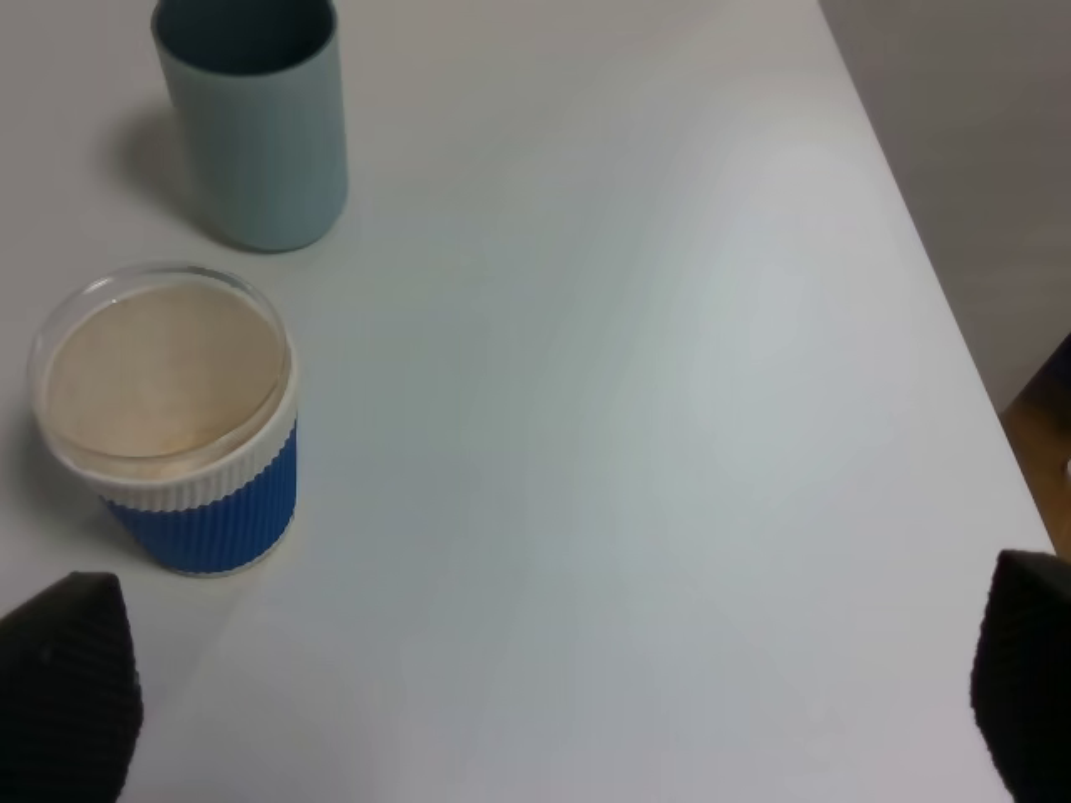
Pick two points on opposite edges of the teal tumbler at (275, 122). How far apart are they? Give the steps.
Real size ~ 6.3 cm
Edge pixels: (182, 129), (344, 117)
Size in pixels = sqrt((344 - 182)**2 + (129 - 117)**2) = 162 px
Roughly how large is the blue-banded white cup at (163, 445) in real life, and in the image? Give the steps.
Real size ~ 10.0 cm
Edge pixels: (163, 266), (163, 566)
Size in pixels = 566 - 266 = 300 px
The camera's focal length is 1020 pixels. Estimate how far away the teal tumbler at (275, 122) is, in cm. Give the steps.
Distance from the camera = focal length * real size / size in pixels = 1020 * 6.3 / 162 = 39.7 cm
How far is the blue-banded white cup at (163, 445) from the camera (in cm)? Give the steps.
Distance from the camera = focal length * real size / size in pixels = 1020 * 10.0 / 300 = 34.0 cm
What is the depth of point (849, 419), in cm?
43.5
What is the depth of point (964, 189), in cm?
88.0
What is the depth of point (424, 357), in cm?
42.7
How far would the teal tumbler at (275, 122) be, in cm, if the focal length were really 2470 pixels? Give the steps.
Distance from the camera = focal length * real size / size in pixels = 2470 * 6.3 / 162 = 96.1 cm
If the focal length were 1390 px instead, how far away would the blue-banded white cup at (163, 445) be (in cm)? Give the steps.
Distance from the camera = focal length * real size / size in pixels = 1390 * 10.0 / 300 = 46.3 cm
